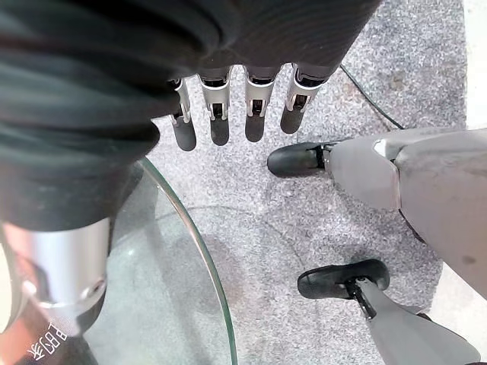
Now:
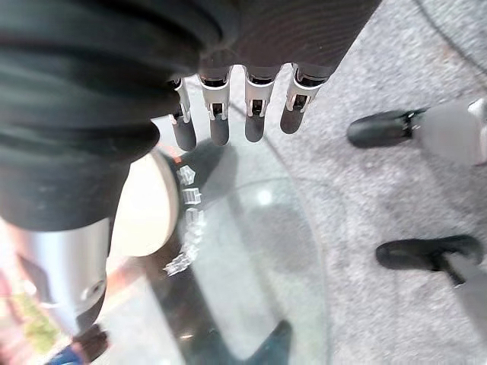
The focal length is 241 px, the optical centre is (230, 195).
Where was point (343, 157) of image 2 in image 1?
[265, 185]
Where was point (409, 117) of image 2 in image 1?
[322, 149]
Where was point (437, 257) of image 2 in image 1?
[350, 285]
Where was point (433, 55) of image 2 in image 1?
[339, 92]
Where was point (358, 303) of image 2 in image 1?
[284, 336]
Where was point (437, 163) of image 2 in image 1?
[347, 193]
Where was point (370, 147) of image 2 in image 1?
[289, 176]
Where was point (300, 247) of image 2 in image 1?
[225, 281]
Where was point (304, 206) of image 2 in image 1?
[229, 236]
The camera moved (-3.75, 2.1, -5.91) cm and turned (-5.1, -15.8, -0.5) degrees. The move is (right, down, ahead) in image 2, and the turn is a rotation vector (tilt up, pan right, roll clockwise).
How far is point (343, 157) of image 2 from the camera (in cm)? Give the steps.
Match in image 1: (265, 185)
Lens distortion: small
Without the rotation = (265, 185) rotated by (5.1, 15.8, 0.5) degrees = (338, 162)
Shift in x = 338 - 343 = -5 px, too small to triangulate
Depth by eye ~ 57.6 cm
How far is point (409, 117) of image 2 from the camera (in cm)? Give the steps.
Match in image 1: (322, 149)
Lens distortion: small
Without the rotation = (322, 149) rotated by (5.1, 15.8, 0.5) degrees = (414, 118)
Shift in x = 414 - 409 = 5 px, too small to triangulate
Depth by eye ~ 46.3 cm
